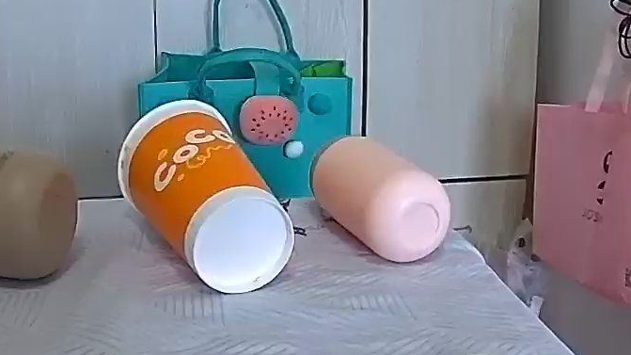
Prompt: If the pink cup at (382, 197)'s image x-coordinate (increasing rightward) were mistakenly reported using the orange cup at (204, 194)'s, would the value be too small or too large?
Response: too small

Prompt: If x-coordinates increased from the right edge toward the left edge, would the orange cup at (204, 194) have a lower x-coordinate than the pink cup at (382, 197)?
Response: no

